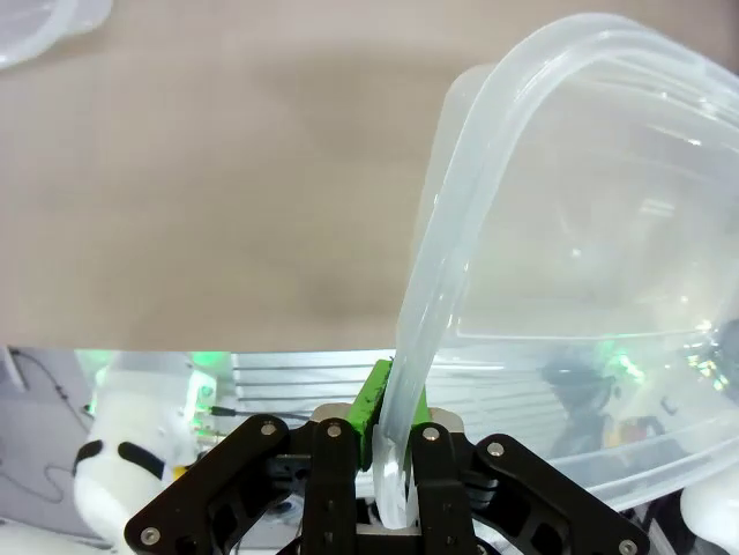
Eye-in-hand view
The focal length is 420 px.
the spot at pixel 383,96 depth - 11.2 in
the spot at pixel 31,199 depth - 10.6 in
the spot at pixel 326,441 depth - 4.1 in
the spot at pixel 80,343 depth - 13.5 in
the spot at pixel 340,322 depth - 14.7 in
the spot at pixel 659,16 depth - 10.5 in
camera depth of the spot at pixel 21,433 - 60.5 in
